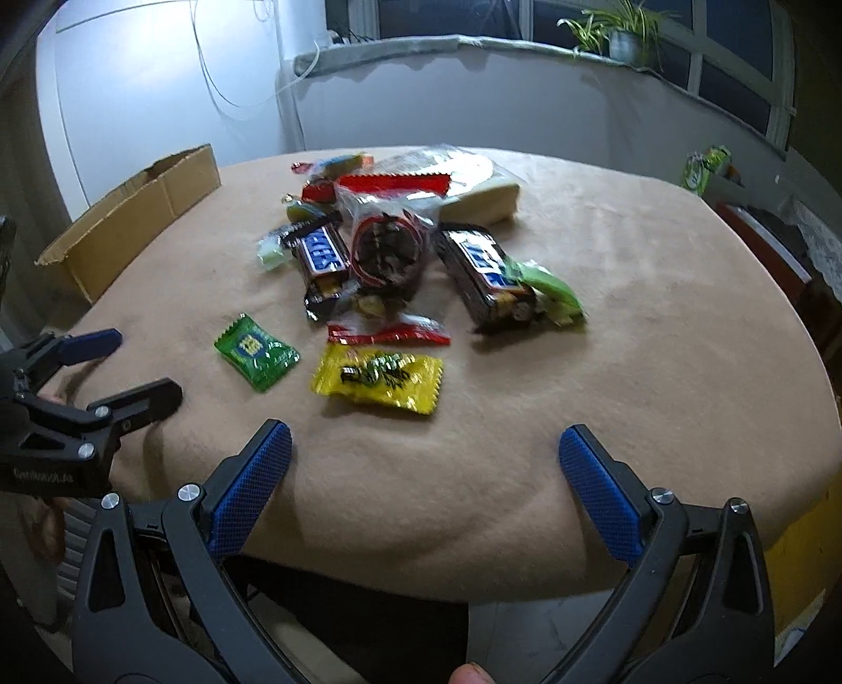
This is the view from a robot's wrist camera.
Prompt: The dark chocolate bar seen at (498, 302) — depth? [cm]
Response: The depth is 13.6 centimetres.

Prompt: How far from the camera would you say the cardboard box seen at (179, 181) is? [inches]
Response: Looks like 10.7 inches.

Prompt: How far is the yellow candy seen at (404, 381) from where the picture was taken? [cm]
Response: Estimated at 12.6 centimetres.

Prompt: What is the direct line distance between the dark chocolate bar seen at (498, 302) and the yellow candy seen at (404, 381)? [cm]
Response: I'd say 5.2 centimetres.

